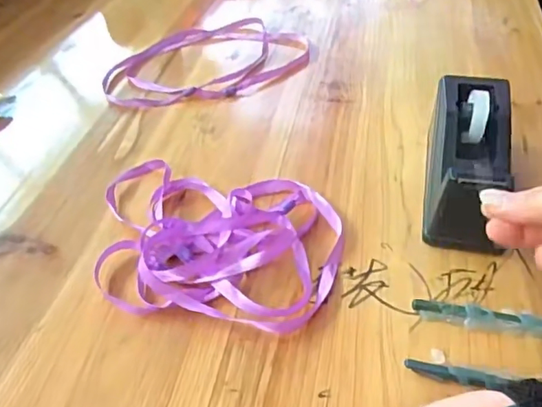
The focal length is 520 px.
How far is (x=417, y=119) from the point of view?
0.524 metres

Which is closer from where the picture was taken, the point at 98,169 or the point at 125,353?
the point at 125,353

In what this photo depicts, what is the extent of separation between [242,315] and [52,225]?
0.196 meters

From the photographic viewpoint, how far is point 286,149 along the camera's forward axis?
503 millimetres

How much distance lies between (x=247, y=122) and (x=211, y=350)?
0.269 meters

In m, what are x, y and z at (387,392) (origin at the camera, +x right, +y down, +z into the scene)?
(0.071, 0.116, 0.316)

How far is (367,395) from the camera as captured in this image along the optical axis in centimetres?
31.5

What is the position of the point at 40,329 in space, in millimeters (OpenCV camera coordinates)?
(-165, 90, 369)

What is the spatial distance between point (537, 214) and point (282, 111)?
30.3 cm

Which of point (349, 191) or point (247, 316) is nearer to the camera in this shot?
point (247, 316)

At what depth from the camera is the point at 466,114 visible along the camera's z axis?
1.348 ft

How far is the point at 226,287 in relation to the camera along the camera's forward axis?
1.211 ft

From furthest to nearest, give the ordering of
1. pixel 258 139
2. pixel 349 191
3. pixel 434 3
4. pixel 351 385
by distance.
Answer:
pixel 434 3, pixel 258 139, pixel 349 191, pixel 351 385

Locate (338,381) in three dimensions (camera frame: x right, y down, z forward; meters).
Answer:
(0.042, 0.112, 0.322)

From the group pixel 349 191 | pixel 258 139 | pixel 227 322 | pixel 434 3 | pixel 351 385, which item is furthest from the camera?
pixel 434 3

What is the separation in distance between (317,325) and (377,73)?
34.8cm

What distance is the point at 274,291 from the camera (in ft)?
1.237

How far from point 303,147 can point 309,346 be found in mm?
220

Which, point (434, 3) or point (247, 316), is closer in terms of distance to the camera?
point (247, 316)

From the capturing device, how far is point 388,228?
1.364 feet

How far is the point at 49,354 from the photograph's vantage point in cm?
35.4

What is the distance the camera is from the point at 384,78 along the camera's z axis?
0.586 m

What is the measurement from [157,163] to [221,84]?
0.164 metres
